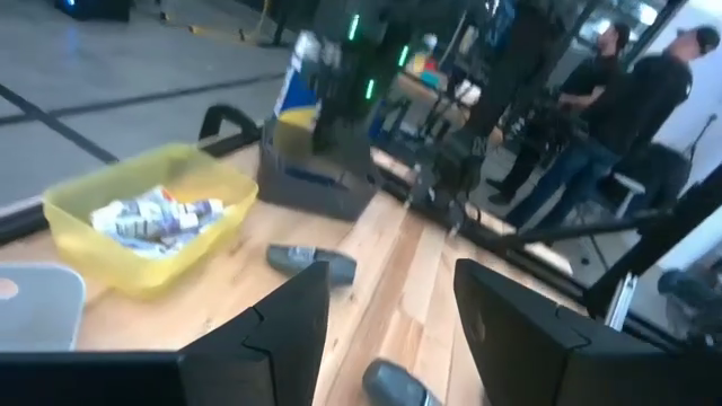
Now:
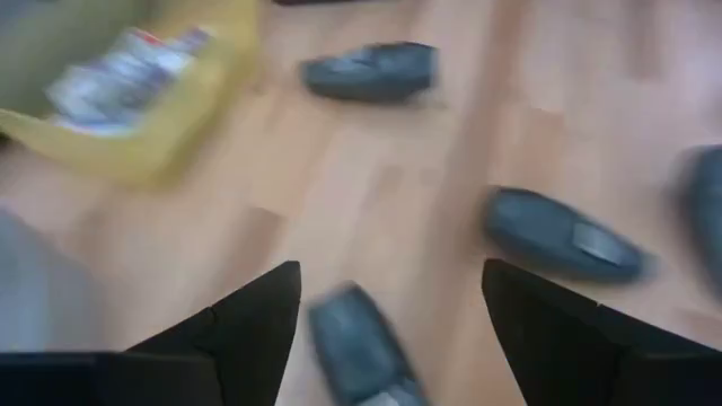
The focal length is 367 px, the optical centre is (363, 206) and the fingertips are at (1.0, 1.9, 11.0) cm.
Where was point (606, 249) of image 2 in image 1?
out of view
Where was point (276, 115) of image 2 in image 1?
[240, 274]
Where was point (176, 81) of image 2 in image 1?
[186, 233]
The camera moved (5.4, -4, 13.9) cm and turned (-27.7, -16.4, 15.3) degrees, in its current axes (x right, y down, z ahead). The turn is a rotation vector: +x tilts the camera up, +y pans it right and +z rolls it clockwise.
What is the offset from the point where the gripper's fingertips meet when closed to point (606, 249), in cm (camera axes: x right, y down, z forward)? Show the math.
Same point in image 1: out of view, so can't triangulate
Depth by eye ≈ 22.1 cm
Right of the camera ≈ 14.8 cm
Down from the camera ≈ 2.6 cm
Offset = (right, down, depth) - fingertips = (14.8, 2.6, 22.1) - (1.0, 1.9, 11.0) = (13.8, 0.7, 11.1) cm
Would closing now pinch that exact spot? no
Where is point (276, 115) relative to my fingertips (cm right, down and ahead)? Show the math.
Same point in image 1: (240, 274)
Lens distortion: small
Corrected for the turn = (240, 274) rotated by (27.7, 16.4, -15.3) degrees = (347, 110)
Parallax in x = 347 - 276 = 71 px
Pixels from centre = 347 - 363 = -16 px
Depth = (focal length · move right - pixels from centre · move ahead) / parallax = (367 · 5.4 - (-16) · 13.9) / 71 = (1981.8 - (-222.4)) / 71 = 2204.2 / 71 = 31.0 cm
Right of the camera = (x - centre x) · depth / focal length = (276 - 363) · 31.0 / 367 = -7.3 cm
Down from the camera = (y - centre y) · depth / focal length = (115 - 206) · 31.0 / 367 = -7.7 cm
Offset = (right, down, depth) - fingertips = (-7.3, -7.7, 31.0) - (1.0, 1.9, 11.0) = (-8.3, -9.6, 20.0) cm
Would closing now pinch that exact spot? no
